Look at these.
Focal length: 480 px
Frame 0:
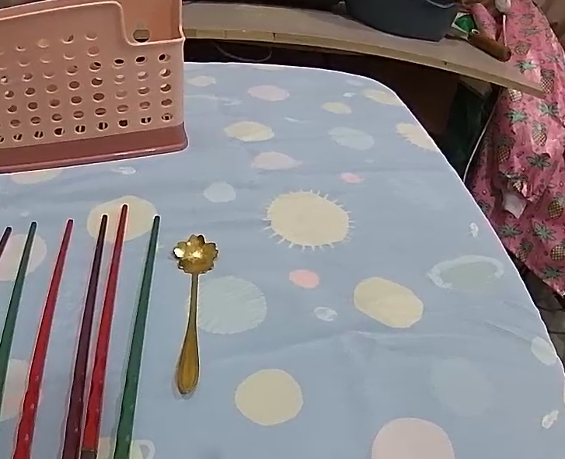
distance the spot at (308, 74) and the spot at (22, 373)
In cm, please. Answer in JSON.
{"result_cm": 53.5}
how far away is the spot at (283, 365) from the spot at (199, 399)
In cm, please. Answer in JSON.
{"result_cm": 5.2}
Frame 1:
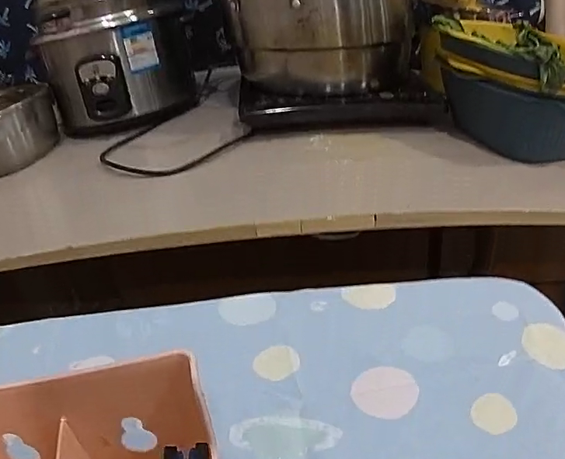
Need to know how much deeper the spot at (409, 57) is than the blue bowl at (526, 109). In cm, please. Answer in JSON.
{"result_cm": 15.5}
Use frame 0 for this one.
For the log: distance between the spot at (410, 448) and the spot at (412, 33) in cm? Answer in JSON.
{"result_cm": 78.6}
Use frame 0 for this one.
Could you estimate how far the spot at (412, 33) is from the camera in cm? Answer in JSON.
{"result_cm": 82.5}
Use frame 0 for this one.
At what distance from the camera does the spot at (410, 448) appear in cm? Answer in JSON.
{"result_cm": 22.9}
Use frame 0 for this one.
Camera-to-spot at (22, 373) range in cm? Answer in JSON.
{"result_cm": 23.1}
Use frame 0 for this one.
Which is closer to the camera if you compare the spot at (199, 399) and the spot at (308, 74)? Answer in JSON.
{"result": "spot at (199, 399)"}
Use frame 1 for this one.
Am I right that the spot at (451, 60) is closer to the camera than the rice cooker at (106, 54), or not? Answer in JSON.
{"result": true}
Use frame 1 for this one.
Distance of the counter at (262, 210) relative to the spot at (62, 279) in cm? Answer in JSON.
{"result_cm": 25.7}
